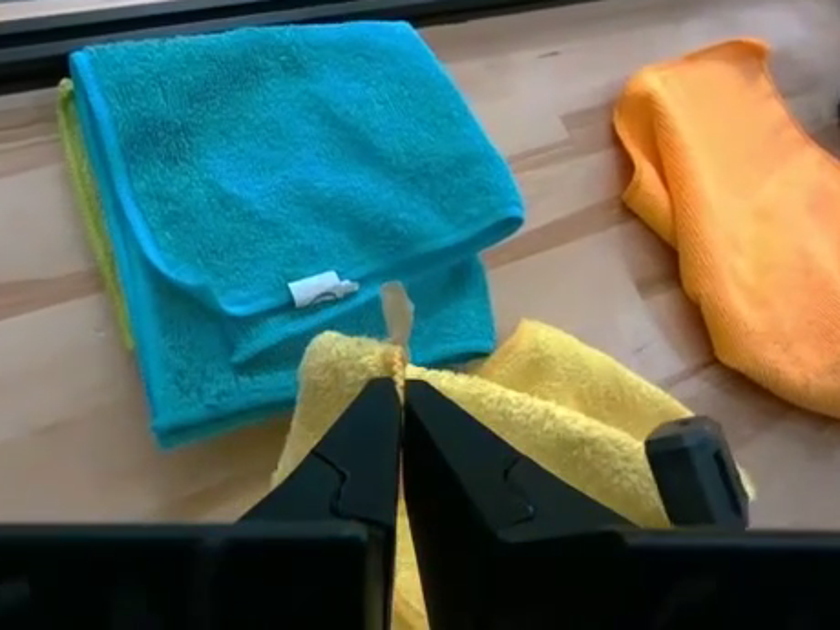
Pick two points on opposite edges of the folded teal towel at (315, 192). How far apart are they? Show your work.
True size ≈ 17.3 cm
Endpoints: (97, 256), (490, 142)
Size in the image = √((490 - 97)² + (256 - 142)²) = 409 px
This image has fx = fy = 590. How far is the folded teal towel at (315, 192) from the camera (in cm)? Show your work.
Depth = focal length · true size / size in the image = 590 · 17.3 / 409 = 25.0 cm
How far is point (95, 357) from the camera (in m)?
0.230
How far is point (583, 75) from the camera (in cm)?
35.0
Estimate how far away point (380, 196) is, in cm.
24.5
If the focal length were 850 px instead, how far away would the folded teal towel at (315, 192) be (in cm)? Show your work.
Depth = focal length · true size / size in the image = 850 · 17.3 / 409 = 36.0 cm
